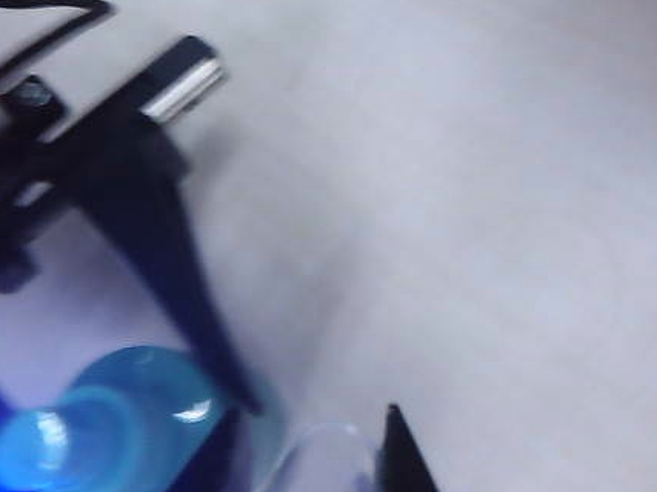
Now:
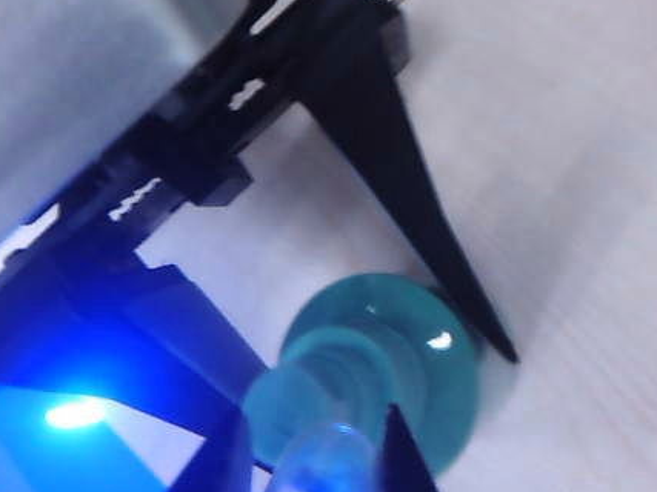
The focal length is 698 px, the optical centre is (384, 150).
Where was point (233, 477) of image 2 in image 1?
on the gripper
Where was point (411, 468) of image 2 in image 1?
on the gripper
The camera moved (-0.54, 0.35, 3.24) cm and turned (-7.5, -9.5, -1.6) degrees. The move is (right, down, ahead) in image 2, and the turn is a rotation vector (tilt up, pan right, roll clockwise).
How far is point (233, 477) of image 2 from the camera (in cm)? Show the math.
Same point in image 1: it moves with the camera, so can't triangulate
Depth by eye ≈ 8.3 cm
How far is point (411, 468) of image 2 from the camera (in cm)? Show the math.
Same point in image 1: it moves with the camera, so can't triangulate
Depth by eye ≈ 8.3 cm
